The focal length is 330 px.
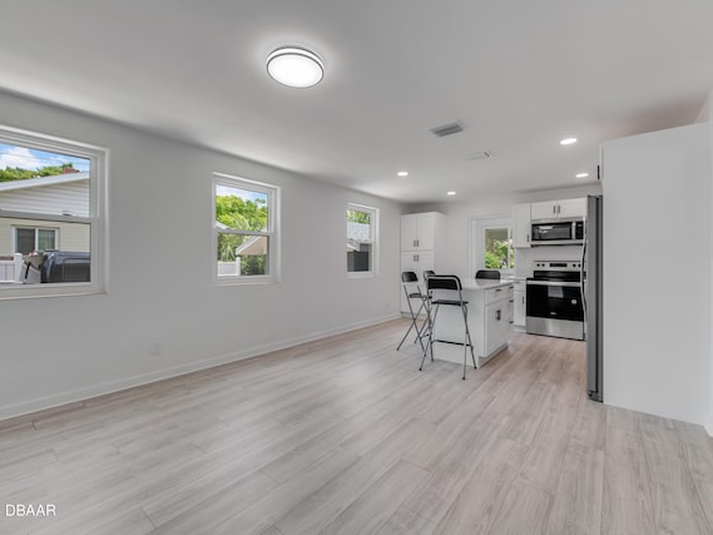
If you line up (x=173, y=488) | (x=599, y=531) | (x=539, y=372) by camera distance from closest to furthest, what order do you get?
1. (x=599, y=531)
2. (x=173, y=488)
3. (x=539, y=372)

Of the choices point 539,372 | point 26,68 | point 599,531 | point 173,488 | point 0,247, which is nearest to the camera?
point 599,531

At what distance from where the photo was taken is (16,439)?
85.0 inches

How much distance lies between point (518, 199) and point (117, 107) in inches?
231

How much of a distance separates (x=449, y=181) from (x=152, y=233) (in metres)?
4.04

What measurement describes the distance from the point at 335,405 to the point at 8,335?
2537 millimetres

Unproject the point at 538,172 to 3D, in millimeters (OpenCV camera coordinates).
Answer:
(2511, -1315, 4513)

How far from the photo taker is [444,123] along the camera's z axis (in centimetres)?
295

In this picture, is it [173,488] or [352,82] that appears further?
[352,82]

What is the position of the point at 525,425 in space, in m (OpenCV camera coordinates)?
(1.22, 1.14, 2.35)

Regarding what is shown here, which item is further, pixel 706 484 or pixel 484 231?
pixel 484 231

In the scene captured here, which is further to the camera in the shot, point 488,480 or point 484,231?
point 484,231

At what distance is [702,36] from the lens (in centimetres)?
179

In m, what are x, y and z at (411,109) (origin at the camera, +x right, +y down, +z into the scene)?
(0.45, -1.30, 2.68)

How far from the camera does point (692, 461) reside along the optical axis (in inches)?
75.8

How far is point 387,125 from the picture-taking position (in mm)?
3001

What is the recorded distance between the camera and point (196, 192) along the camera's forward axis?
140 inches

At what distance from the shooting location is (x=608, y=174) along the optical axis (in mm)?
2676

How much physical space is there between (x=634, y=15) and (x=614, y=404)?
2.68 metres

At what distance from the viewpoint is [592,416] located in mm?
2495

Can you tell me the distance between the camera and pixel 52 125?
2.61 metres

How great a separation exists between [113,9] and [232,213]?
251cm

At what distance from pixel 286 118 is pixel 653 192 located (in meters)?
2.99
